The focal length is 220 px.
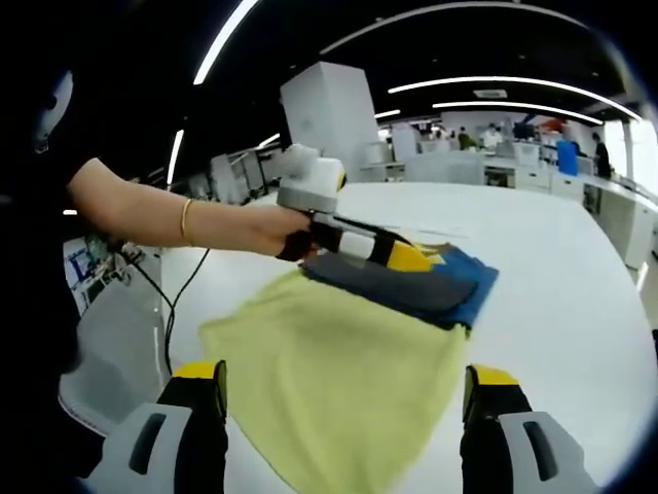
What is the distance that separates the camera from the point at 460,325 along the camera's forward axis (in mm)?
215

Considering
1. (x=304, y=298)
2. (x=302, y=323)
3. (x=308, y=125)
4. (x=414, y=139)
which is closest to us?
(x=302, y=323)

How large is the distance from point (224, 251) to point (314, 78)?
3.001 metres

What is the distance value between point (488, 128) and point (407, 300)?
656.1 cm

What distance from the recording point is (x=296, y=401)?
185mm

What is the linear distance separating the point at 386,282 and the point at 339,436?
0.231 meters

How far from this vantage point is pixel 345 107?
251.5 cm

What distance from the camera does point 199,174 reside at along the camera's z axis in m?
4.124

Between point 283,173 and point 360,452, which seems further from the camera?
point 283,173

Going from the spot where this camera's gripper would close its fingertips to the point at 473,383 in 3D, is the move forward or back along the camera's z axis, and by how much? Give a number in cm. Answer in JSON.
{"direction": "back", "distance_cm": 5.1}

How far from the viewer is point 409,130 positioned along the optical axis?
2041 mm

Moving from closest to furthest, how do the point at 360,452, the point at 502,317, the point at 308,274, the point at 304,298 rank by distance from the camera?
1. the point at 360,452
2. the point at 502,317
3. the point at 304,298
4. the point at 308,274

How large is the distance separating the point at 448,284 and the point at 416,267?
12.2 cm

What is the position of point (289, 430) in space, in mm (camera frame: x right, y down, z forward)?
(-48, 154, 156)

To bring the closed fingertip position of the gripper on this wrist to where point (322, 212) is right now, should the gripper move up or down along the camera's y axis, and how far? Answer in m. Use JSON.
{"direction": "up", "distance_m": 0.110}

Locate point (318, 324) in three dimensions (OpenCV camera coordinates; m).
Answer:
(-0.030, 0.080, 0.285)

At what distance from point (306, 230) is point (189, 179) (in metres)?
5.591

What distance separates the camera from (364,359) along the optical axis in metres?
0.220

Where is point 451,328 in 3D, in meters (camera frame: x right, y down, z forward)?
(0.129, 0.074, 0.223)

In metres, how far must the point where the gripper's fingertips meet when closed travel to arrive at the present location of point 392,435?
0.093

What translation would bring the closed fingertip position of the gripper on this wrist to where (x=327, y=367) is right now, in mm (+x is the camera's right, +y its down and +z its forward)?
(-26, 57, 91)

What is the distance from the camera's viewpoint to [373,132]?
9.780 ft

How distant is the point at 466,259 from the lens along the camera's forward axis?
0.331 m

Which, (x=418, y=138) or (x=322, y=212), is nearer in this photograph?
(x=322, y=212)

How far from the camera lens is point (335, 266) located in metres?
0.406

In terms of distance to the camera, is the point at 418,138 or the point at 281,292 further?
the point at 418,138

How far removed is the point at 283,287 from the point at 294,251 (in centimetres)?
15.3
